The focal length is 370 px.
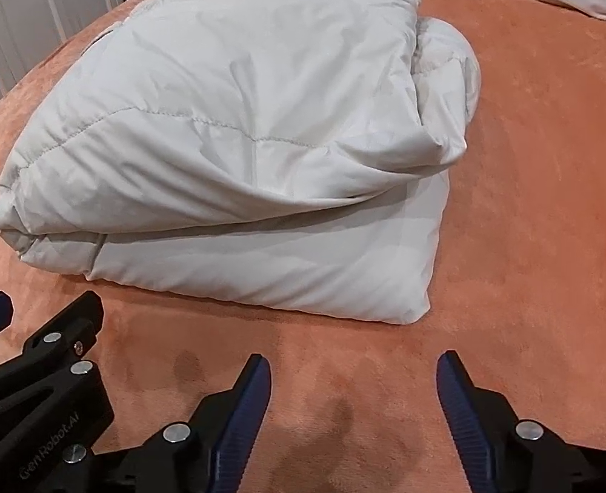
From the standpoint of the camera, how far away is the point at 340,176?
5.44 inches

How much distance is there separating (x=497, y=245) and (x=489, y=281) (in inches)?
1.10

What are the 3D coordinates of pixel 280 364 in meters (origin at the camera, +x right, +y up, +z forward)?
(-0.012, -0.057, 0.176)

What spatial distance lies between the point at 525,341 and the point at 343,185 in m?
0.126

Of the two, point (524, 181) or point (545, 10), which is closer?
point (524, 181)

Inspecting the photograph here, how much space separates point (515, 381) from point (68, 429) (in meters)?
0.190

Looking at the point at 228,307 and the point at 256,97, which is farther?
the point at 228,307

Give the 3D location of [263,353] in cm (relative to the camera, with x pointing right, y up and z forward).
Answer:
(-2.0, -5.3, 18.1)

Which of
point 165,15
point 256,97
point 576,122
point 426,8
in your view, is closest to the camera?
point 256,97

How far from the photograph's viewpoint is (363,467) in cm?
14.0

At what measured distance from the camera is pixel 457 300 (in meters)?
0.186

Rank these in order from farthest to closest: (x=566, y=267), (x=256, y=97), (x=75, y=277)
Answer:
(x=75, y=277) > (x=566, y=267) > (x=256, y=97)

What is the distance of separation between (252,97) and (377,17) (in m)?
0.087

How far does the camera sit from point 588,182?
22.9 cm

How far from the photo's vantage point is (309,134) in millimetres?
143

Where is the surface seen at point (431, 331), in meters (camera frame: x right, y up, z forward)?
(0.065, -0.043, 0.177)

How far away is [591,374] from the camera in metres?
0.146

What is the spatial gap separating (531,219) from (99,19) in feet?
3.385

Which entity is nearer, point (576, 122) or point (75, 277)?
point (75, 277)

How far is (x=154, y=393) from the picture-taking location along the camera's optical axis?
0.563 feet

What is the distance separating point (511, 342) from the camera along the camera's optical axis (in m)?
0.166

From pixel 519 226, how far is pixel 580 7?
2.887 feet

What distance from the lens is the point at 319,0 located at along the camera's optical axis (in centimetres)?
16.4
